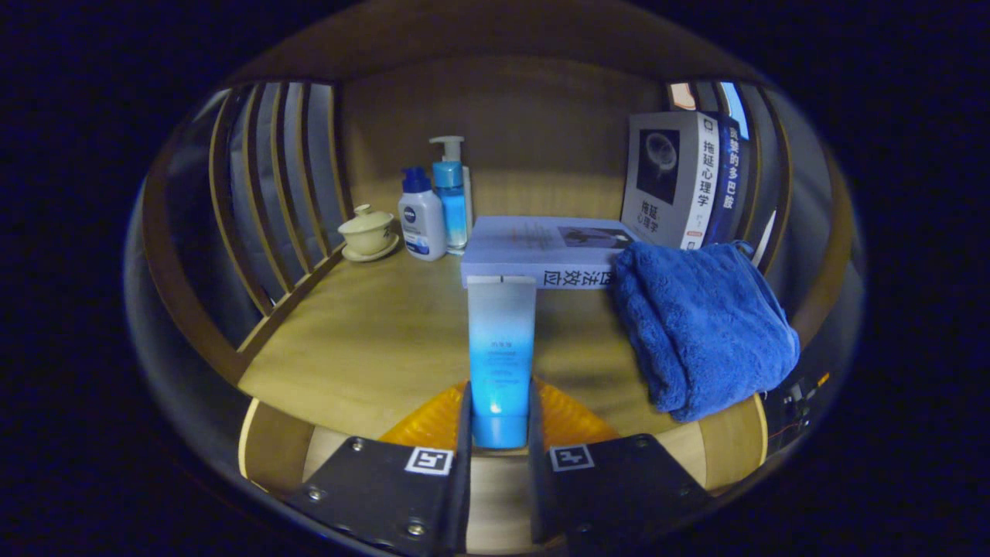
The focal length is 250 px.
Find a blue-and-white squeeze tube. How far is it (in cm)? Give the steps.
Pixel: (501, 348)
Opposite edges: (470, 362), (531, 362)
Apparent size = 531 − 470 = 61 px
Real size ≈ 3.1 cm
Distance = focal length × real size ÷ apparent size = 250 × 3.1 ÷ 61 = 12.7 cm
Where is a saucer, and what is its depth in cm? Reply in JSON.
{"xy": [373, 255], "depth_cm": 32.3}
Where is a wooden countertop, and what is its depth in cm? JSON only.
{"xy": [371, 341], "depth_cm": 20.5}
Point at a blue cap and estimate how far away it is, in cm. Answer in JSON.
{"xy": [417, 184], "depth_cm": 26.7}
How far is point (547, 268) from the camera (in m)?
0.26
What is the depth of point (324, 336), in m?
0.20
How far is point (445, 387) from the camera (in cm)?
16.8
